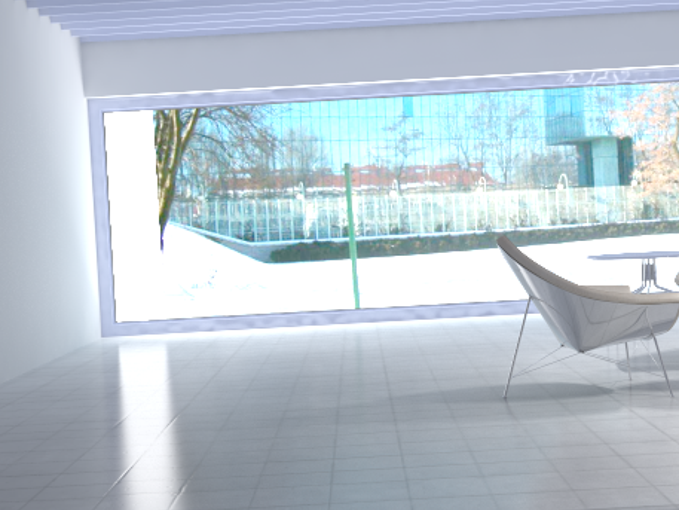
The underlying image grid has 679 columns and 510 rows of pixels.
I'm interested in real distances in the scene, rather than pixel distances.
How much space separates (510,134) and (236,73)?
10.1 feet

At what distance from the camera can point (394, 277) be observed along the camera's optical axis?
12.7 m

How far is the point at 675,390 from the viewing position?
6085 mm

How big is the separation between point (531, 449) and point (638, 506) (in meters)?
1.01

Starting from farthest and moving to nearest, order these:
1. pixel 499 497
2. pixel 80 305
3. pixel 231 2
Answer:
pixel 80 305
pixel 231 2
pixel 499 497

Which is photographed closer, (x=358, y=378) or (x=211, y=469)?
(x=211, y=469)

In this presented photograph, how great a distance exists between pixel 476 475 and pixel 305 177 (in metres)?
8.50

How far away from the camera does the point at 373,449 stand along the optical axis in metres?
4.97

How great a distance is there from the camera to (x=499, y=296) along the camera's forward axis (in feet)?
41.7

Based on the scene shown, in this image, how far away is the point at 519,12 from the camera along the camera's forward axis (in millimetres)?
10844

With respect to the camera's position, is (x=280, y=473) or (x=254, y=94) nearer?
(x=280, y=473)

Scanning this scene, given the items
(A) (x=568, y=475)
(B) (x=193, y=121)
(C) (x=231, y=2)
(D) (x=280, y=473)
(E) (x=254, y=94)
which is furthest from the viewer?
(B) (x=193, y=121)

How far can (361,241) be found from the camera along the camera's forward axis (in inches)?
501

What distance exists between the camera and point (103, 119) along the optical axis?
11.1 meters

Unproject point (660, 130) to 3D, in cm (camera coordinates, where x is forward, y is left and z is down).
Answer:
(1265, -309, -120)

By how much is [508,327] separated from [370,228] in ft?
10.3

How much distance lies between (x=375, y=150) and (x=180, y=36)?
2576 mm

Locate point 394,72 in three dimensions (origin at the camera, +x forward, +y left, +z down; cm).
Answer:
(1089, -46, -151)

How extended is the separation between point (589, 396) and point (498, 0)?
4858mm

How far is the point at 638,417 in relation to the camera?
538 cm

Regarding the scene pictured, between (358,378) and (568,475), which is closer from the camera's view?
(568,475)

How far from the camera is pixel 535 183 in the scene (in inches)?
499

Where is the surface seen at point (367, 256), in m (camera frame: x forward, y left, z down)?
(12.72, -0.27, 0.01)
